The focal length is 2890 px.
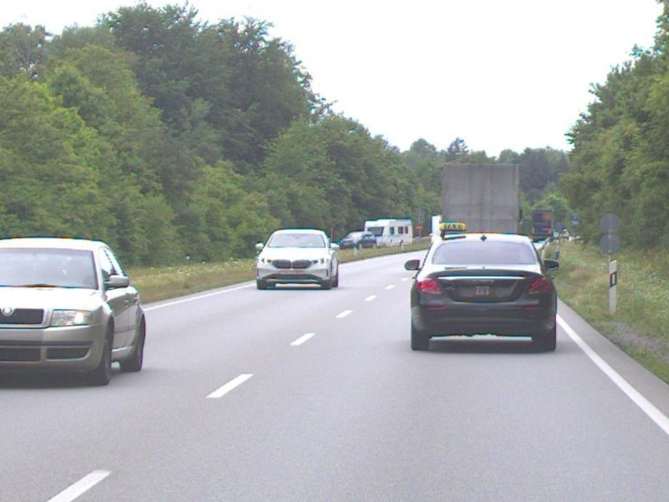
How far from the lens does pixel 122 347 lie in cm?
2887

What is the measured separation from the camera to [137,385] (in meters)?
28.0

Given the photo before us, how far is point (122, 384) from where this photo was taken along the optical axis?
28.0 m

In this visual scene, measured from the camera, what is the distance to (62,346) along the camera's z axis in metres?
28.8

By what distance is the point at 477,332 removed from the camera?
34.6m
